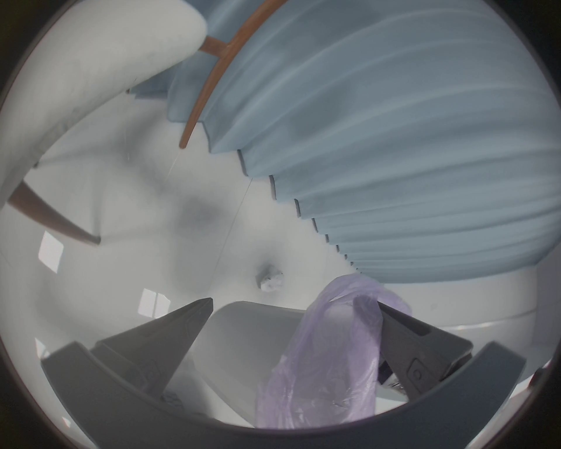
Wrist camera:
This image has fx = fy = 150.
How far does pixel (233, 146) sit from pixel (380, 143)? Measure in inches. I get 20.9 in.
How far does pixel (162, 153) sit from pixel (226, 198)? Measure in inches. I get 11.2 in.
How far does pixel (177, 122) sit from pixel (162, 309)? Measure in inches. I get 25.7 in.
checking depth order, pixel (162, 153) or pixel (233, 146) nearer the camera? I'd say pixel (162, 153).
